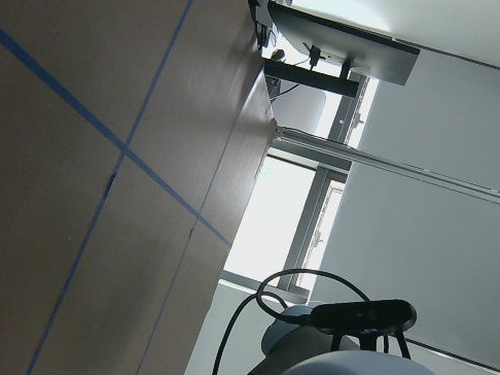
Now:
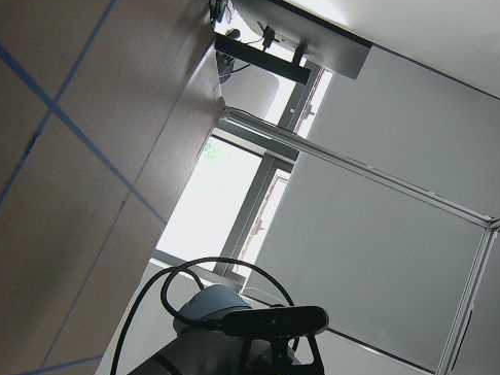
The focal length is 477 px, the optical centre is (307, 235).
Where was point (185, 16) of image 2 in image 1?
[236, 48]
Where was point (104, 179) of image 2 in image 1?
[173, 211]
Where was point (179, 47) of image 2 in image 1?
[232, 78]
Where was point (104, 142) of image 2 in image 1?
[171, 176]
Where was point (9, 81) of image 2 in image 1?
[87, 132]
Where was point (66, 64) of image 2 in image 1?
[134, 109]
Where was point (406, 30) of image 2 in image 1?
[451, 27]
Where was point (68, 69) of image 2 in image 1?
[136, 114]
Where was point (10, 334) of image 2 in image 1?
[101, 362]
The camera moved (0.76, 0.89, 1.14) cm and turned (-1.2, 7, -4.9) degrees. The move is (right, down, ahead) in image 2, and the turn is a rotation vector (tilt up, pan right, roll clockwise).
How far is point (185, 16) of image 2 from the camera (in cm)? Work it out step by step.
Same point in image 1: (236, 48)
Lens distortion: small
Without the rotation = (236, 48) rotated by (1.2, -7, 4.9) degrees = (192, 24)
Shift in y = 24 - 16 = 8 px, too small to triangulate
Depth: about 89.6 cm
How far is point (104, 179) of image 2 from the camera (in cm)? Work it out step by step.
Same point in image 1: (173, 211)
Lens distortion: small
Without the rotation = (173, 211) rotated by (1.2, -7, 4.9) degrees = (111, 185)
Shift in x = 111 - 104 = 7 px, too small to triangulate
Depth: about 84.9 cm
